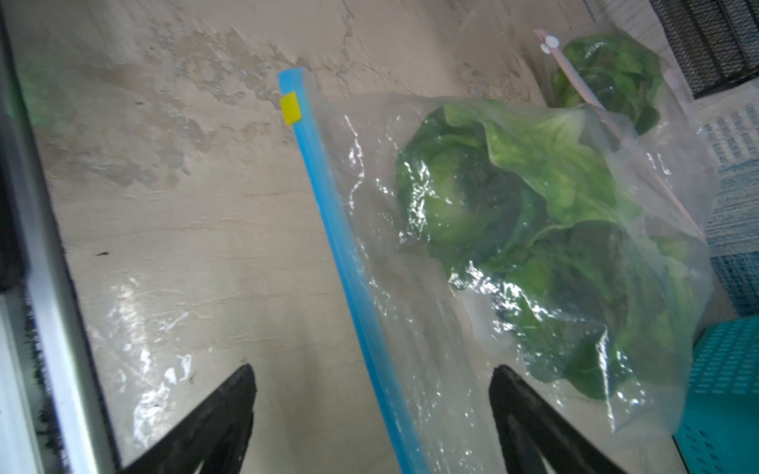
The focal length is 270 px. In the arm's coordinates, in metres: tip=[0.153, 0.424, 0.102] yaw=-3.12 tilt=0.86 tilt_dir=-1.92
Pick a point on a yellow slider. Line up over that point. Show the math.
Yellow slider: pixel (291, 107)
Spot straight below the gripper: (322, 360)
Offset right in the image ≈ -0.040 m
Offset up in the image ≈ 0.116 m
Image right, in the arm's axes = (cos(yaw), sin(yaw)) = (cos(-3.12), sin(-3.12)) = (-1.000, -0.022)
Image up, in the arm's axes = (-sin(yaw), cos(yaw)) = (0.022, -1.000)
Move = offset right × image right + offset up × image up = -0.040 × (-1.000, -0.022) + 0.116 × (0.022, -1.000) = (0.043, -0.115) m
Target = tip + move = (0.153, 0.424) + (0.043, -0.115) = (0.196, 0.309) m
Distance to move = √(0.043² + (-0.115)²) = 0.123 m
Lined up to begin with (within 0.02 m)? 0.123 ≥ 0.02, so no
